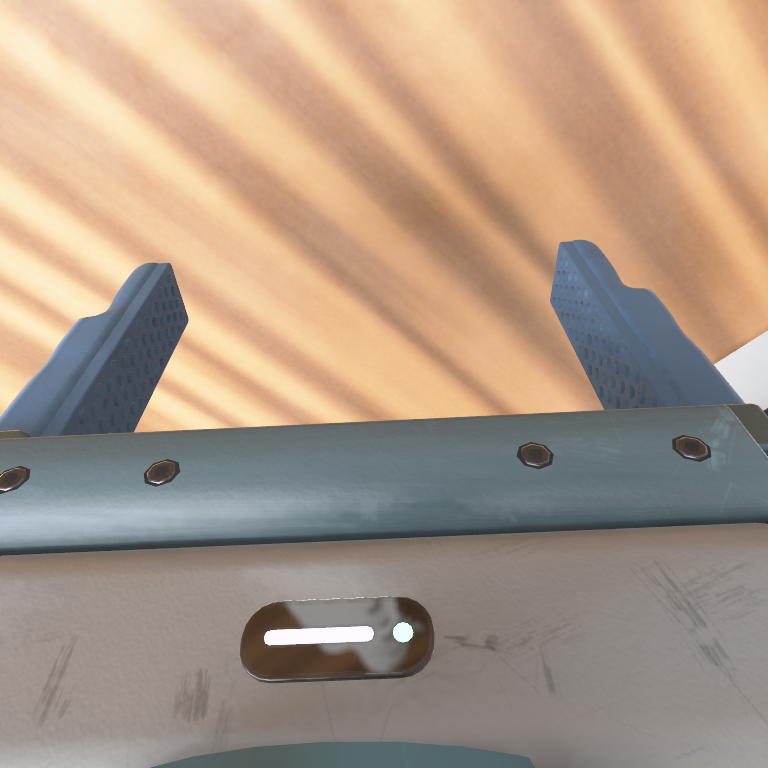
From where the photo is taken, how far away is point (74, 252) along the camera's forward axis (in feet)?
0.698

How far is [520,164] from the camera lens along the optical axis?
0.639 ft

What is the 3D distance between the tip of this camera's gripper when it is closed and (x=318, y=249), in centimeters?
6.1

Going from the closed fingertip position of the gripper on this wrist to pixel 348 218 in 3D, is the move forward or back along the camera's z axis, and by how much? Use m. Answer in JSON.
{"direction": "forward", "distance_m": 0.045}

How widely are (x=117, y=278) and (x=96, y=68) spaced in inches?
3.01

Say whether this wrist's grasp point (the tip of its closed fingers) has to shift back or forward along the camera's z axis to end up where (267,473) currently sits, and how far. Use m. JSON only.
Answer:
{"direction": "back", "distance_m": 0.089}

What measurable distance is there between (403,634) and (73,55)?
0.661 feet

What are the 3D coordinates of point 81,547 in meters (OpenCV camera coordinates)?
(-0.037, 0.020, 0.066)

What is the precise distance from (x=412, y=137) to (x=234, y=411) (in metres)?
0.152

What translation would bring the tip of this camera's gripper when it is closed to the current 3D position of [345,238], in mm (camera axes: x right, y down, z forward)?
(-10, -27, 50)

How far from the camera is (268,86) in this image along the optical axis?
178 millimetres

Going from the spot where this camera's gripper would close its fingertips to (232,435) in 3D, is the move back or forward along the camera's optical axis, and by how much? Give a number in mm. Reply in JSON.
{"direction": "back", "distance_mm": 83}

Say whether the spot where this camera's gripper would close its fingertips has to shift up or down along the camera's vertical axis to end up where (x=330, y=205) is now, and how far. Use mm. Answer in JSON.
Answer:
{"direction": "up", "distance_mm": 37}

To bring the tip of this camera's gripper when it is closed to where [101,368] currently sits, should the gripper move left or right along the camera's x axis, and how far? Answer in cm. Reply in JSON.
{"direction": "left", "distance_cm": 5.5}

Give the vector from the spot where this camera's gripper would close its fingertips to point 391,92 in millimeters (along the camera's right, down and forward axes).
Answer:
(8, -66, 18)

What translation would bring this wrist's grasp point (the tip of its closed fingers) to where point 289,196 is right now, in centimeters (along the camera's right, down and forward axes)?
(-3.0, -3.9, 4.0)

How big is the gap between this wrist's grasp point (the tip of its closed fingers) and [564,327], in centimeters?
5.9

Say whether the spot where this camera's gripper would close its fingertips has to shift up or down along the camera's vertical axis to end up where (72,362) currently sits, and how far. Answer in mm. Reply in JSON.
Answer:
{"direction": "down", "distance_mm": 26}

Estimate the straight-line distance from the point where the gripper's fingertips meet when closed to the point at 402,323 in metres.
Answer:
0.077

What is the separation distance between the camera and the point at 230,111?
18.2 cm
